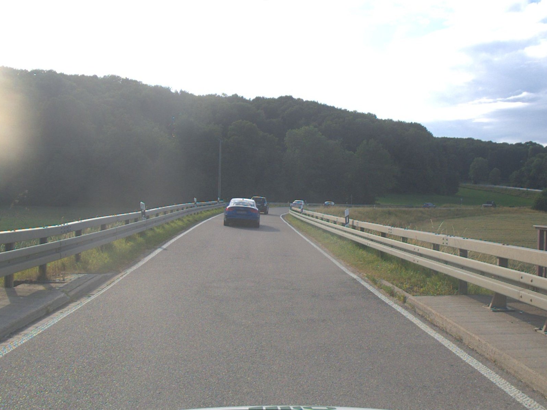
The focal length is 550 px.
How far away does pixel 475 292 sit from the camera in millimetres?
7979

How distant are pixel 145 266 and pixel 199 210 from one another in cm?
2599

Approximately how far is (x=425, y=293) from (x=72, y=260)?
689 cm

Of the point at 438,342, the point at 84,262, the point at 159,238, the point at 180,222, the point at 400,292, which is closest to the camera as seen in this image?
the point at 438,342

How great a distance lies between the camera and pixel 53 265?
1052 centimetres

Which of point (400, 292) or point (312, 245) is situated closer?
point (400, 292)

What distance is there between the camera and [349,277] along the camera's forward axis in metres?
10.6

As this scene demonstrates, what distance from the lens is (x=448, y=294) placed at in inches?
316

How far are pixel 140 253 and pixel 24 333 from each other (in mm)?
7868

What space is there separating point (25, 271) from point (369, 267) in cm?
686

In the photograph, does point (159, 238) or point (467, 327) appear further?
point (159, 238)

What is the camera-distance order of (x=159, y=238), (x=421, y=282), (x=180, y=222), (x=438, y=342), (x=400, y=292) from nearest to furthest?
(x=438, y=342) → (x=400, y=292) → (x=421, y=282) → (x=159, y=238) → (x=180, y=222)

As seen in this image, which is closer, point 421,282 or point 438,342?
point 438,342

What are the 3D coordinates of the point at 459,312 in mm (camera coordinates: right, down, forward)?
(2235, 1239, 6692)

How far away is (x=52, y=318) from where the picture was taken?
656 centimetres

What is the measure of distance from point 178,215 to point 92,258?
1559 centimetres

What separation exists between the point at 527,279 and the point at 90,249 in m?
9.42

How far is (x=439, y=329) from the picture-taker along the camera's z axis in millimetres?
6420

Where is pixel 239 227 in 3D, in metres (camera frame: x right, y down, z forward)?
(-1.52, 0.94, 24.84)

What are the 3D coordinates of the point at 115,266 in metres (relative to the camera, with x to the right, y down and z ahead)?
(-3.18, 1.18, 11.04)

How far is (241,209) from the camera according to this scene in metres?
26.6

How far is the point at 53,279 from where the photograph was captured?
9092mm

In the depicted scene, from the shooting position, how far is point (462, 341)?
19.2 feet
